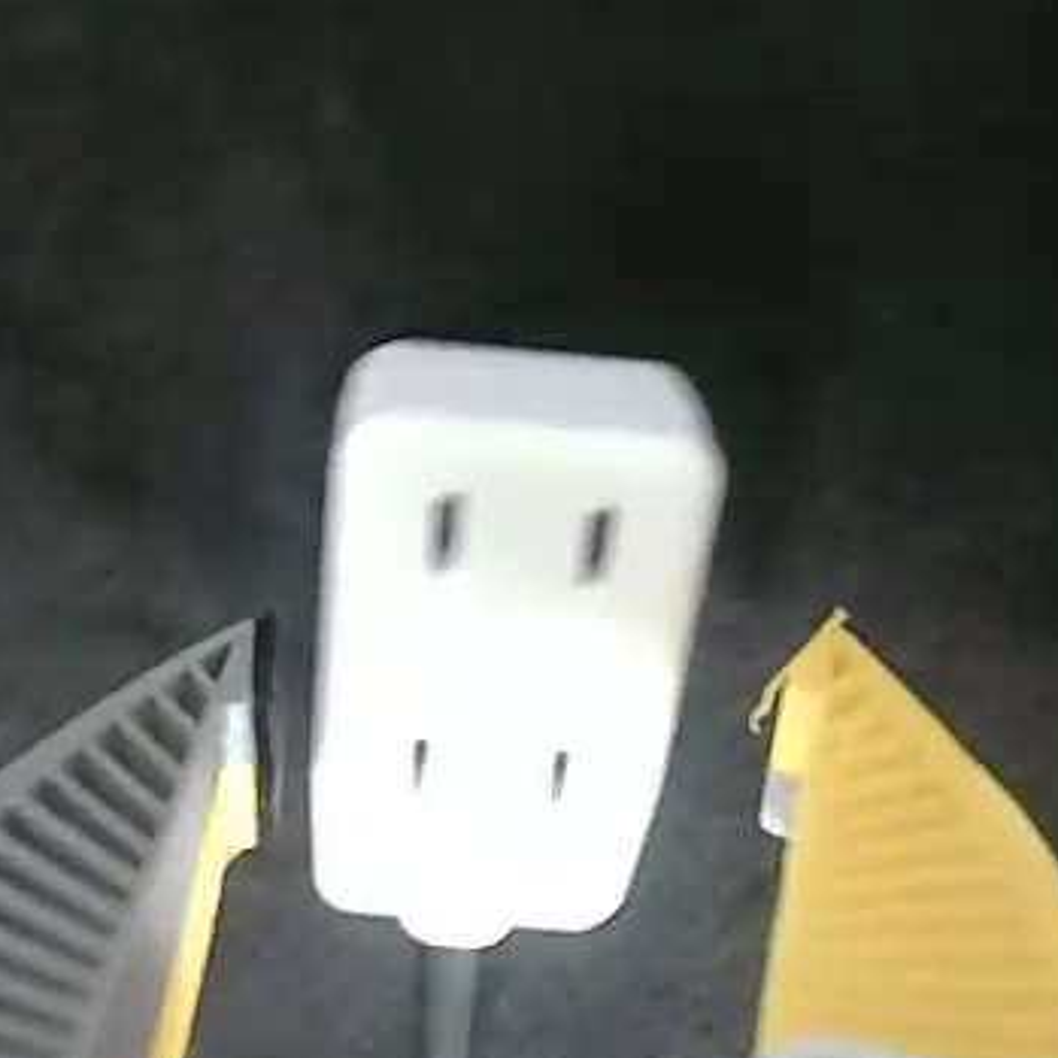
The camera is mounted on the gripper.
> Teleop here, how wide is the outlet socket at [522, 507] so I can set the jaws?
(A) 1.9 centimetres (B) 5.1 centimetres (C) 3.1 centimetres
(C) 3.1 centimetres
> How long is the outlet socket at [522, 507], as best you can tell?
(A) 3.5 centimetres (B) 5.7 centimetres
(B) 5.7 centimetres
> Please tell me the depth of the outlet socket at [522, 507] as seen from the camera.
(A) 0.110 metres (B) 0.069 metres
(A) 0.110 metres
